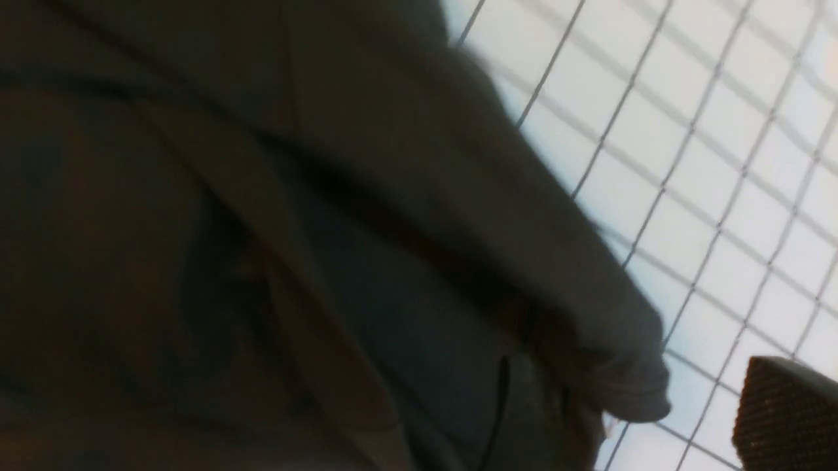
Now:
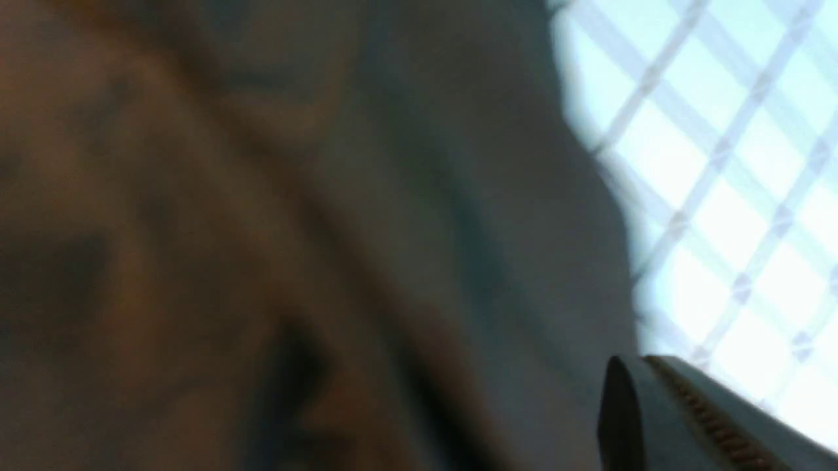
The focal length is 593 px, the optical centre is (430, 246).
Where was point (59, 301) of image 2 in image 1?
[22, 195]
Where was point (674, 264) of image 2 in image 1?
[536, 124]
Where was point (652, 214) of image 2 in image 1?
[510, 83]
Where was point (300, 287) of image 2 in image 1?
[214, 168]
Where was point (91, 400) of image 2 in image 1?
[59, 270]
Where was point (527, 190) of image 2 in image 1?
[396, 73]
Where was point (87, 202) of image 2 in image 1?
[30, 114]
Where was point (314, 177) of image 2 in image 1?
[210, 77]
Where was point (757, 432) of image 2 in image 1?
on the gripper
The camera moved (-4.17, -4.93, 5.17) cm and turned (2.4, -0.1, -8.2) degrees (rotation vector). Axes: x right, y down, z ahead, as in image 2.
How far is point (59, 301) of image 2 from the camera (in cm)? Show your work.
Same point in image 1: (22, 195)
Lens distortion: small
Without the rotation = (22, 195) rotated by (-2.4, 0.1, 8.2) degrees = (35, 163)
Disparity in y = 163 - 301 = -138 px
Pixels from centre = 163 - 246 = -83 px
Depth = (focal length · move down - pixels from centre · move ahead) / disparity = (593 · (-4.93) - (-83) · 5.17) / (-138) = (-2923.49 - (-429.11)) / (-138) = -2494.38 / (-138) = 18.1 cm
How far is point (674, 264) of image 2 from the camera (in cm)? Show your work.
Same point in image 1: (536, 124)
Lens distortion: small
Without the rotation = (536, 124) rotated by (-2.4, 0.1, 8.2) degrees = (551, 166)
Disparity in x = 551 - 674 = -123 px
Pixels from centre = 551 - 430 = 121 px
Depth = (focal length · move right - pixels from centre · move ahead) / disparity = (593 · (-4.17) - 121 · 5.17) / (-123) = (-2472.81 - 625.57) / (-123) = -3098.38 / (-123) = 25.2 cm
